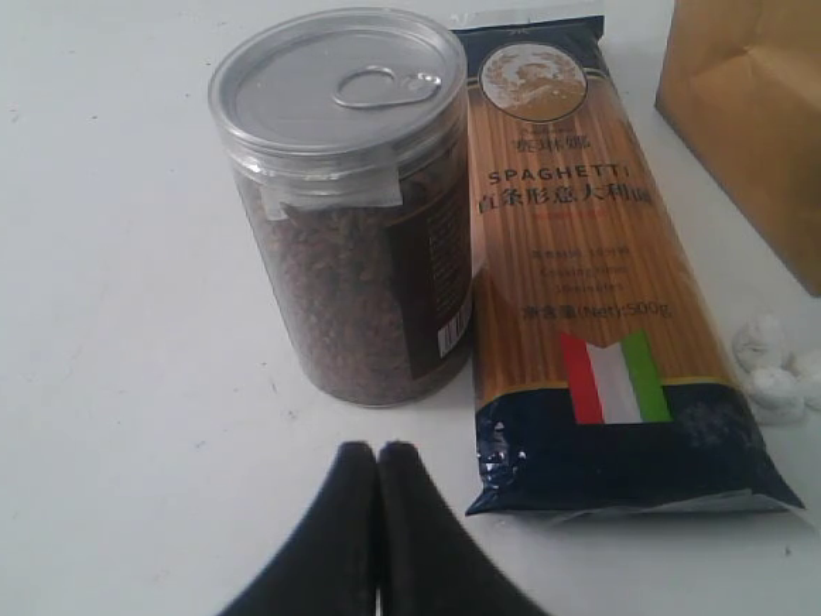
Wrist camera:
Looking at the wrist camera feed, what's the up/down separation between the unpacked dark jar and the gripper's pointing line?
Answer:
0.029 m up.
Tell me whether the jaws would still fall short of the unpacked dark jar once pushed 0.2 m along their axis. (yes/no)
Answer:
No.
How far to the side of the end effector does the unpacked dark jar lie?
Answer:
0.007 m to the left.
